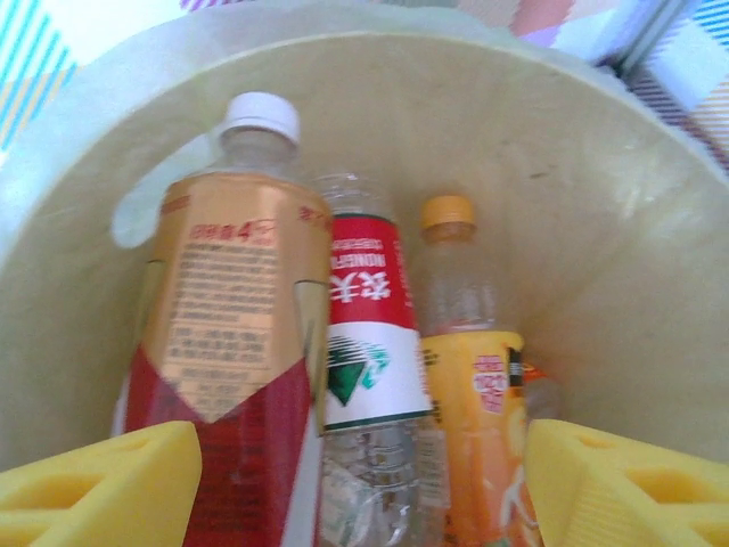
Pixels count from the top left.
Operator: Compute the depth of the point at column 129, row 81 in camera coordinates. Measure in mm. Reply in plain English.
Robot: From the look of it, the point at column 129, row 81 is 157 mm from the camera.
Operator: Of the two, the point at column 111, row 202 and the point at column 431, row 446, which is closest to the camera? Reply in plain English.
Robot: Between the point at column 431, row 446 and the point at column 111, row 202, the nearer to the camera turns out to be the point at column 111, row 202.
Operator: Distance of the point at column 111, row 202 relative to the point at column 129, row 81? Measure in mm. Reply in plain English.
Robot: The 3D distance between the point at column 129, row 81 and the point at column 111, row 202 comes to 44 mm.
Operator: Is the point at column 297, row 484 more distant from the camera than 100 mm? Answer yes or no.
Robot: Yes.
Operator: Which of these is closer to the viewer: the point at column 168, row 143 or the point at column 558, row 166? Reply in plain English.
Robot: Between the point at column 168, row 143 and the point at column 558, row 166, the one that comes first in depth is the point at column 168, row 143.
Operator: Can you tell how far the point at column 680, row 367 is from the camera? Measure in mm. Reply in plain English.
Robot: The range from the camera to the point at column 680, row 367 is 188 mm.
